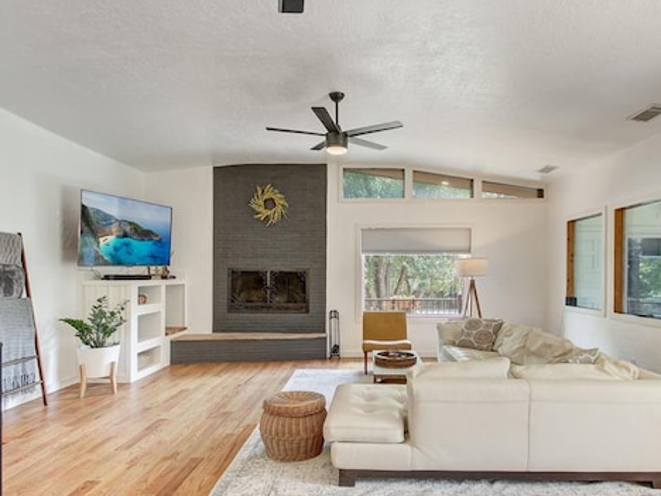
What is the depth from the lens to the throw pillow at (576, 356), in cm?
374.4
